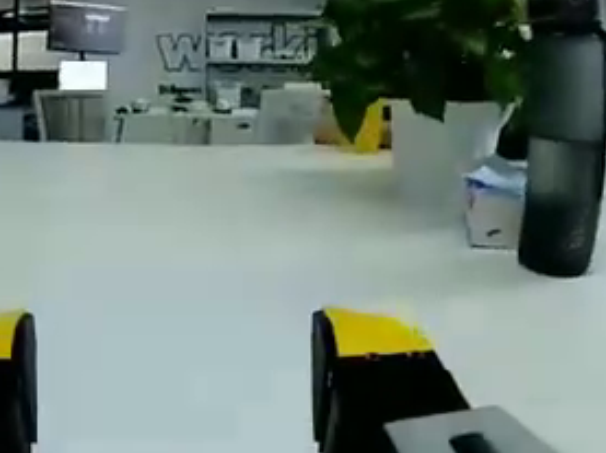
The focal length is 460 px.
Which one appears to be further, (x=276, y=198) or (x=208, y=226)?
(x=276, y=198)

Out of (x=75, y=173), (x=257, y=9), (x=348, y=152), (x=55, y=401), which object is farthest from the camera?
(x=257, y=9)

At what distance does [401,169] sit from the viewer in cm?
57.2

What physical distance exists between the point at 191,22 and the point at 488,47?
5022mm

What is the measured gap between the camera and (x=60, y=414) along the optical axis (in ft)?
0.546

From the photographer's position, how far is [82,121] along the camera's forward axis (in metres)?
2.723

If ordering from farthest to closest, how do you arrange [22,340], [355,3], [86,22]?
[86,22] > [355,3] > [22,340]

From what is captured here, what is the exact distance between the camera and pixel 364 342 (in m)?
0.100

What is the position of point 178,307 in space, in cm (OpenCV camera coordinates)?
(-7.6, 5.3, 28.4)

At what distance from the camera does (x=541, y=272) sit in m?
0.339

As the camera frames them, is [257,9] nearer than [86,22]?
No

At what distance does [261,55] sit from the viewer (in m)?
4.976

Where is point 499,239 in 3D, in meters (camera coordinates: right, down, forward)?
(0.184, 0.021, 0.403)

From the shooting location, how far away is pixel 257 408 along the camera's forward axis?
7.69 inches

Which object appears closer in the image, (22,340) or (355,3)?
(22,340)

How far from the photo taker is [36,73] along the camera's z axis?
167.71 inches

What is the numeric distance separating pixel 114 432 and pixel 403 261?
0.271m

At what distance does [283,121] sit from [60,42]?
1.697 meters

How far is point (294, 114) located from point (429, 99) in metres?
1.963

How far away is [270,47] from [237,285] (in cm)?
510.2

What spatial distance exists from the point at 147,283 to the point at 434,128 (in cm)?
36.0

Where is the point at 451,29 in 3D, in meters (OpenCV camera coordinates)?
(0.165, -0.189, 0.432)

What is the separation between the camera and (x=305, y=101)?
2.381 metres
